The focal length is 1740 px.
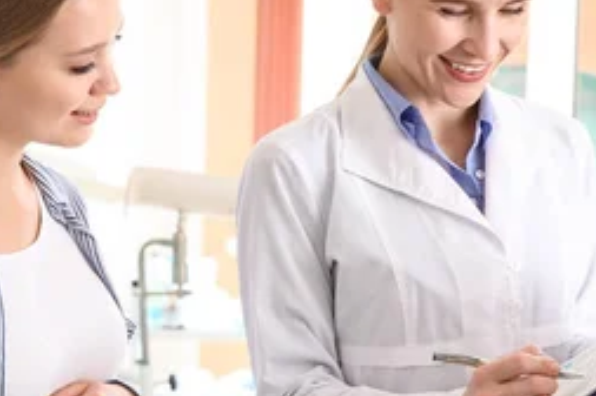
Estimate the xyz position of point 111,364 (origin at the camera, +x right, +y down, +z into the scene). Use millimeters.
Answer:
(-163, 146, 1522)

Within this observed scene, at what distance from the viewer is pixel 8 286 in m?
1.43

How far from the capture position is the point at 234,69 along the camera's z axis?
15.7ft

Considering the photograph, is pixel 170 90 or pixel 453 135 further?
pixel 170 90

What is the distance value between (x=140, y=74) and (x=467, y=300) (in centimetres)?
322

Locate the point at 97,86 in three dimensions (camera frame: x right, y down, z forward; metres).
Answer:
(-0.17, -0.09, 1.48)

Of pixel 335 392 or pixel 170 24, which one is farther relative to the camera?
pixel 170 24

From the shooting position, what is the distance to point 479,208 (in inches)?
67.0

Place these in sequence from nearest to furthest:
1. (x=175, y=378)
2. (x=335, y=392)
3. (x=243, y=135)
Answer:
(x=335, y=392), (x=175, y=378), (x=243, y=135)

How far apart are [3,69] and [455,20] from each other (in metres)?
0.44

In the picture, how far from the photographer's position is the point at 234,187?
319 cm

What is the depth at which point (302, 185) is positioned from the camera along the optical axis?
64.6 inches

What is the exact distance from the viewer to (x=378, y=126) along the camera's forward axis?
1.69 m

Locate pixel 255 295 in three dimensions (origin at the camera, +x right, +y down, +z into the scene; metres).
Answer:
(-0.04, 0.09, 1.62)

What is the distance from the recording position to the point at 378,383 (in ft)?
5.36

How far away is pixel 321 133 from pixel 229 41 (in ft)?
10.3

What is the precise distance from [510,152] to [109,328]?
1.50 feet

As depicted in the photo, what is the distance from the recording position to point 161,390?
3.80 metres

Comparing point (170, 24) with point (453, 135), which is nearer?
point (453, 135)

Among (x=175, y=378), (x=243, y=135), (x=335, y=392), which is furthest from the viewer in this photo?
(x=243, y=135)

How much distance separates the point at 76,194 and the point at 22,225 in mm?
109

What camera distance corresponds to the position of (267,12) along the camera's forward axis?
466 centimetres

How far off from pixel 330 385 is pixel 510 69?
3.19 m
